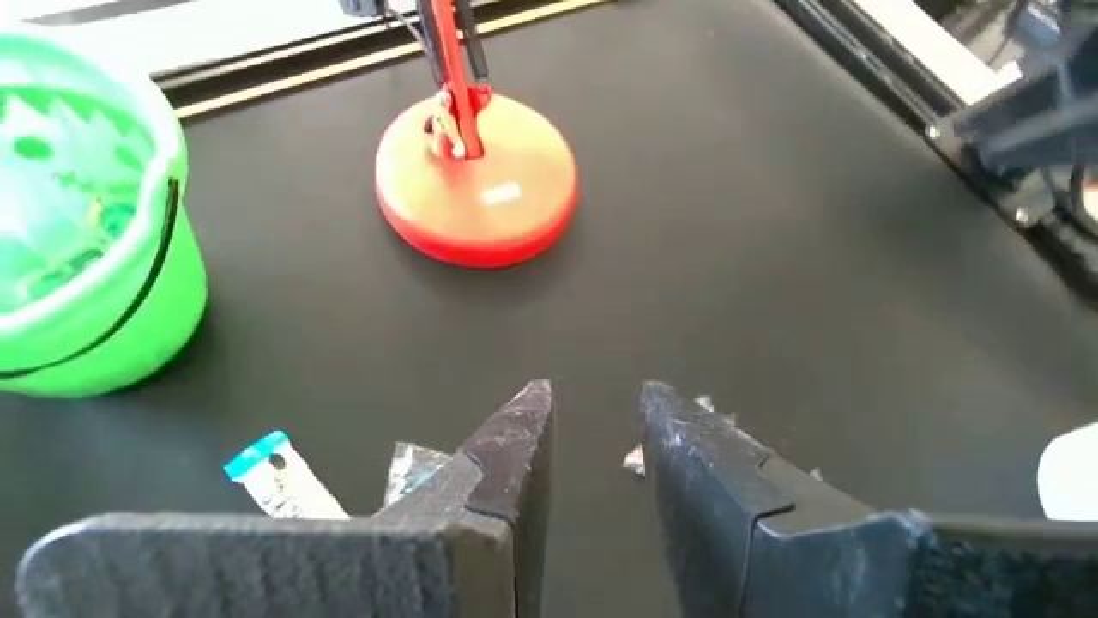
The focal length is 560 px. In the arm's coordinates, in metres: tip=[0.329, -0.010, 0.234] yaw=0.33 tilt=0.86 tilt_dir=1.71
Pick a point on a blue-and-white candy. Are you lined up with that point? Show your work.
Blue-and-white candy: pixel (273, 478)
Spot straight below the gripper: (481, 542)
Error right in the picture ≈ -0.117 m
Error up in the picture ≈ 0.031 m
Picture right, in the arm's axes = (cos(yaw), sin(yaw)) = (cos(0.33), sin(0.33)) = (0.946, 0.324)
Picture up, in the arm's axes = (-sin(yaw), cos(yaw)) = (-0.324, 0.946)
Move = error right · picture right + error up · picture up = -0.117 · (0.946, 0.324) + 0.031 · (-0.324, 0.946) = (-0.121, -0.009) m
New position = tip + move = (0.329, -0.010) + (-0.121, -0.009) = (0.208, -0.019) m
Distance to move = √((-0.121)² + (-0.009)²) = 0.121 m
Lined up (within 0.02 m)? 0.121 ≥ 0.02, so no
